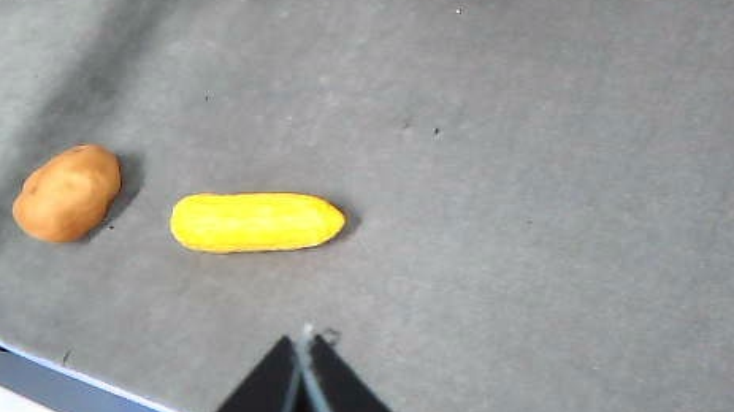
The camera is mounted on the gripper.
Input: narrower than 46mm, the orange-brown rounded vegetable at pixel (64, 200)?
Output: No
